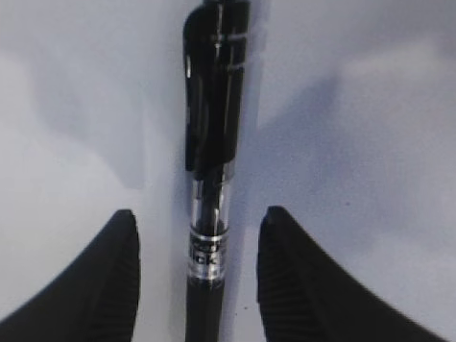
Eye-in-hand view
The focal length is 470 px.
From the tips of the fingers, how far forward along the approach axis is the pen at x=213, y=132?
0.012 m
